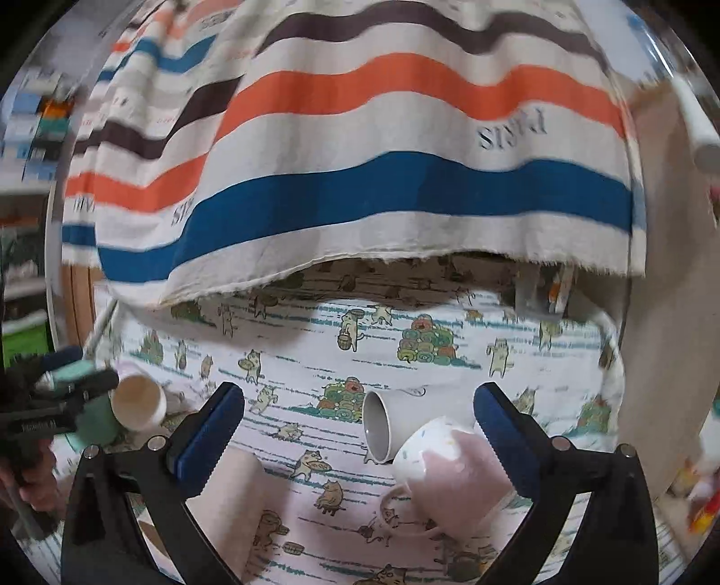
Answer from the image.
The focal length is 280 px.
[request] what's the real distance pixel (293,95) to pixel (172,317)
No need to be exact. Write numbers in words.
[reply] forty-one centimetres
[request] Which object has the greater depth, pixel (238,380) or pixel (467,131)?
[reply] pixel (238,380)
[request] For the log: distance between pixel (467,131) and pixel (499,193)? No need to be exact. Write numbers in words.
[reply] nine centimetres
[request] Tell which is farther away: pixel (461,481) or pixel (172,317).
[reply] pixel (172,317)
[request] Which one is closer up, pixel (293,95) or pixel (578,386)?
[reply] pixel (293,95)
